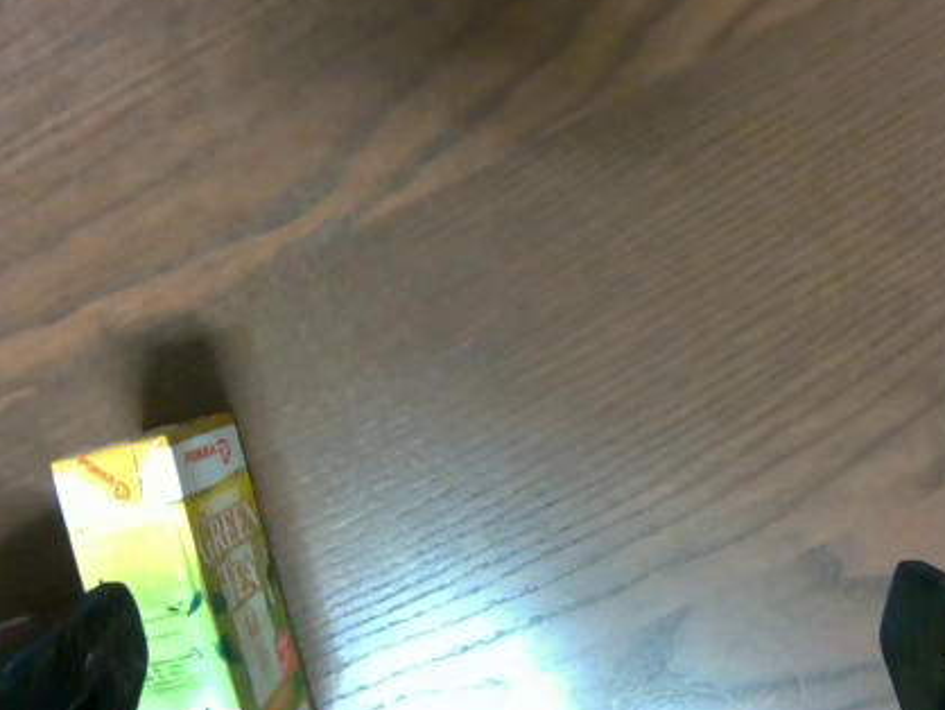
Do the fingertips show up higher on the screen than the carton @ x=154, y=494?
no
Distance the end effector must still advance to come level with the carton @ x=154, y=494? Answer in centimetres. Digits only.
11.3
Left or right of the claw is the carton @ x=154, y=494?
left
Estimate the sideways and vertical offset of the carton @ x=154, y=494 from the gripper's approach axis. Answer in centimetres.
10.4 to the left and 5.5 down
